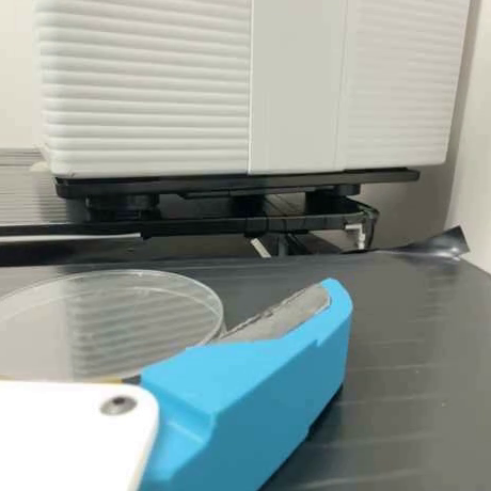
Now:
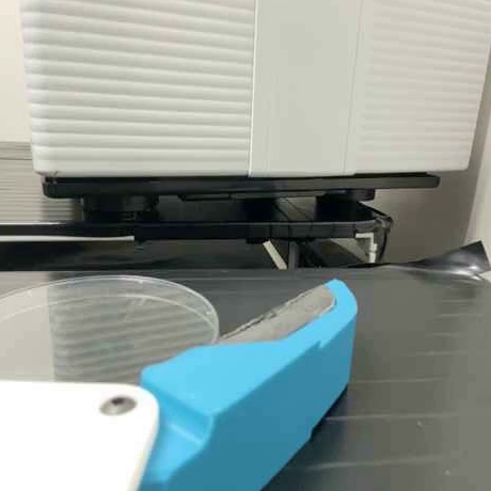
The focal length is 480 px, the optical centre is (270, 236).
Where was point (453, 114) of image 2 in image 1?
[433, 113]
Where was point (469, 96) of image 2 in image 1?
[445, 94]
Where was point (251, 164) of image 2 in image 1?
[250, 163]
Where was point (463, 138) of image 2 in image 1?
[441, 134]
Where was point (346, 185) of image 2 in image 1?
[335, 180]
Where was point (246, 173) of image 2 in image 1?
[245, 171]
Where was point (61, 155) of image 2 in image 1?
[77, 157]
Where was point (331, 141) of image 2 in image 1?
[322, 139]
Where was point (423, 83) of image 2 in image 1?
[405, 85]
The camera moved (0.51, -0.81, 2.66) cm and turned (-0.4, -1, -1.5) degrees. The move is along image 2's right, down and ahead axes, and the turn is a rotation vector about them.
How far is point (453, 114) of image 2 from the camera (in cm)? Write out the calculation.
In image 1: (433, 113)
Lens distortion: small
With the camera's turn undone = (433, 113) rotated by (0.4, 1, 1.5) degrees = (446, 113)
Parallax in x = 446 - 453 = -7 px, too small to triangulate
Estimated depth ≈ 33.6 cm
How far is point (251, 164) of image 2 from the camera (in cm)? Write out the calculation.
In image 1: (250, 163)
Lens distortion: small
With the camera's turn undone = (250, 163) rotated by (0.4, 1, 1.5) degrees = (260, 159)
Parallax in x = 260 - 251 = 9 px, too small to triangulate
Estimated depth ≈ 30.5 cm
